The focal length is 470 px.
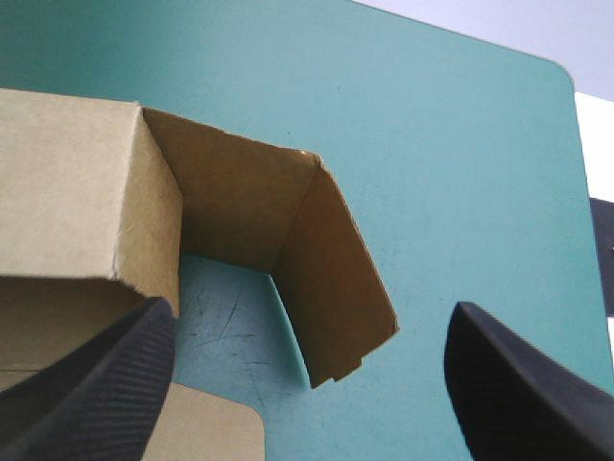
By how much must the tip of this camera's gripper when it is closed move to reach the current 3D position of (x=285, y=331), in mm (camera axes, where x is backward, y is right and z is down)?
(-280, -18, 73)

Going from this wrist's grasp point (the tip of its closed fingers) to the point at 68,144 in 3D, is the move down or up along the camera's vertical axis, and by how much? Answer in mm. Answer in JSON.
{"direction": "up", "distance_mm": 63}

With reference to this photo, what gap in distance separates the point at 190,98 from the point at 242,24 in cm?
12.0

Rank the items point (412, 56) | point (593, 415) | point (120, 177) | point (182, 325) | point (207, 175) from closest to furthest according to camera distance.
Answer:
1. point (593, 415)
2. point (120, 177)
3. point (207, 175)
4. point (182, 325)
5. point (412, 56)

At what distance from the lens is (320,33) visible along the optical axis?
1.827ft

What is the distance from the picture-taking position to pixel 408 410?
15.68 inches

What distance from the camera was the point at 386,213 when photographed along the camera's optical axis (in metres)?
0.473

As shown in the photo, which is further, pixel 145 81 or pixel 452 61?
pixel 452 61

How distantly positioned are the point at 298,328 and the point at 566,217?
1.105 ft

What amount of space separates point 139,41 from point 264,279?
278mm

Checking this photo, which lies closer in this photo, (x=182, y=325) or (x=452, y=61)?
(x=182, y=325)

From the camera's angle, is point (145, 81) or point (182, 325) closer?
point (182, 325)

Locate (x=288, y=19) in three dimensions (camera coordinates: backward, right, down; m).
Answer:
(-0.553, -0.020, -0.219)

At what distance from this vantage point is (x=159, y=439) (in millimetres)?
350

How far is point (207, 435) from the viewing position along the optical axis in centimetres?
35.7

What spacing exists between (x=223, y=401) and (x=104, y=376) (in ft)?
1.020

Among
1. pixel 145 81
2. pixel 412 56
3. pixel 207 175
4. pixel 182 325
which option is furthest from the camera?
pixel 412 56

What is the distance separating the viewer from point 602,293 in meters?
0.497

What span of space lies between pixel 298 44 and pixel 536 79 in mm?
312

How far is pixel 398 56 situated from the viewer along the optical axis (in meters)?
0.571

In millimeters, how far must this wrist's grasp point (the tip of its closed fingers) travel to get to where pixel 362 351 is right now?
176

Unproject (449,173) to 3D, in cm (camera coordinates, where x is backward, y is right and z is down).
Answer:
(-51.3, 15.5, -3.7)

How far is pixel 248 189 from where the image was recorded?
309 millimetres

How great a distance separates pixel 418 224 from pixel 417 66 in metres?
0.209

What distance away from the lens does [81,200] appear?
21.9 cm

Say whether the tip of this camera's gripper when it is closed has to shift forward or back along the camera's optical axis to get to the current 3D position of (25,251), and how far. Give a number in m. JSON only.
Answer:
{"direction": "forward", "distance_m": 0.080}

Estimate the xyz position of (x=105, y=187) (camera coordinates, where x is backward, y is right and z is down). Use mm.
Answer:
(-224, -94, -10)
